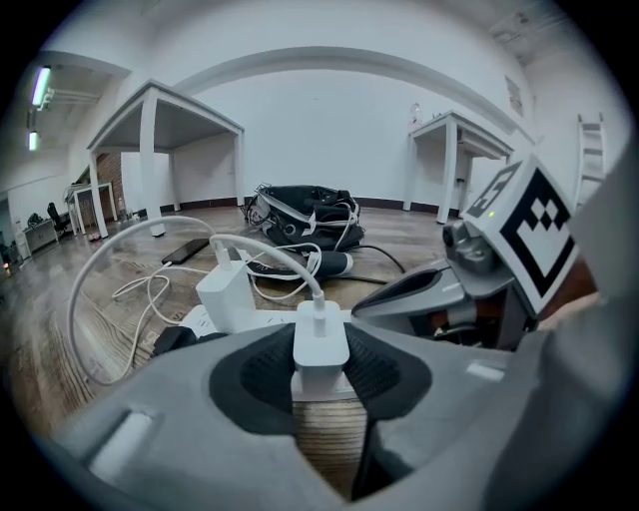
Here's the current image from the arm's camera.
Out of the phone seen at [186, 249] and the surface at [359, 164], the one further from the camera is the surface at [359, 164].
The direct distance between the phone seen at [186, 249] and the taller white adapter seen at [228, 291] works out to 17.2 in.
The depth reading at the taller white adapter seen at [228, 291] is 4.4 in.
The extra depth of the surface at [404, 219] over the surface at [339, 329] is 32.5 in.
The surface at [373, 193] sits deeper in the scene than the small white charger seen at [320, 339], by 49.5 in.
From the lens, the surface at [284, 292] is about 9.6 in away.
